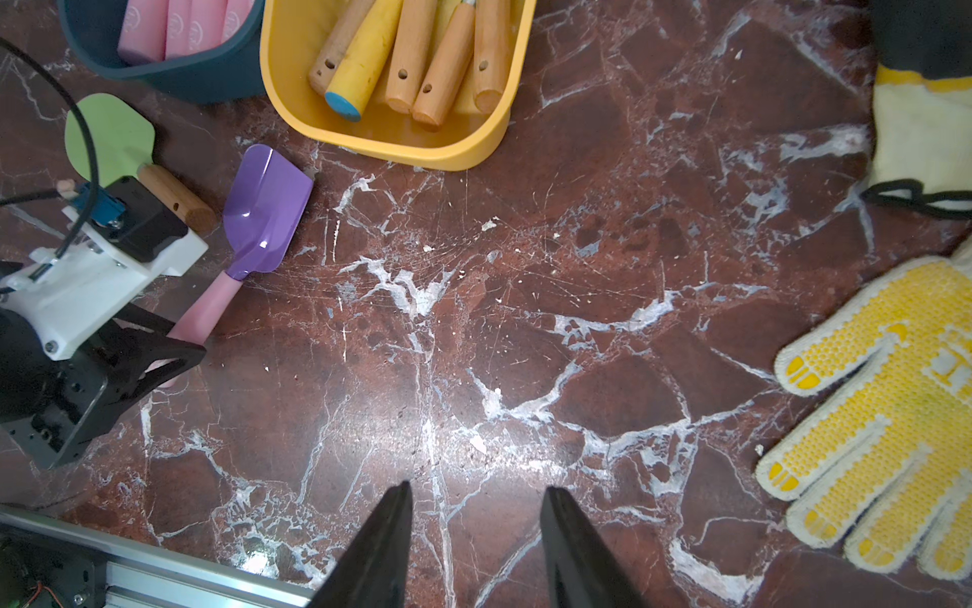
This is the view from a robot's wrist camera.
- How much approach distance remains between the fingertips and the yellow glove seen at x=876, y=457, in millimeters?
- Looks like 97mm.
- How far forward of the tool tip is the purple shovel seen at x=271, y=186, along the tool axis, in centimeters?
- About 22.0cm along the axis.
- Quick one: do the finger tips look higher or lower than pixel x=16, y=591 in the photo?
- In the photo, the finger tips appear higher than pixel x=16, y=591.
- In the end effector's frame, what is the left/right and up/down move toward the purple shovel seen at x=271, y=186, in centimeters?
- You'd move 16.5cm left and 4.5cm up.
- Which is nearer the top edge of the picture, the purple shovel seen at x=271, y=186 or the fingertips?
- The purple shovel seen at x=271, y=186 is closer to the top edge than the fingertips.
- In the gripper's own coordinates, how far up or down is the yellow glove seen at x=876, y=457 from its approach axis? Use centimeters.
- It's 9.4cm down.
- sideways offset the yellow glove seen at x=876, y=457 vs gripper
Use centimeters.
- Estimate: 26.0cm right.
